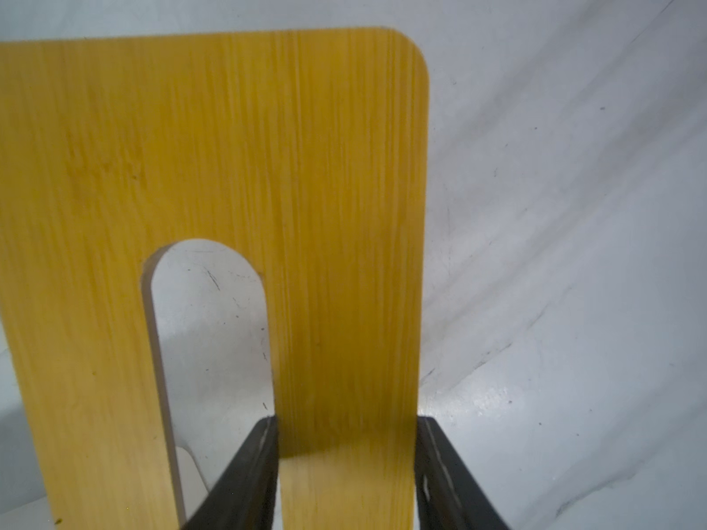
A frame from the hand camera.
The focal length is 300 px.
Question: Find which of the surface at x=675, y=406 and the surface at x=309, y=409 lies farther from the camera.
Answer: surface at x=675, y=406

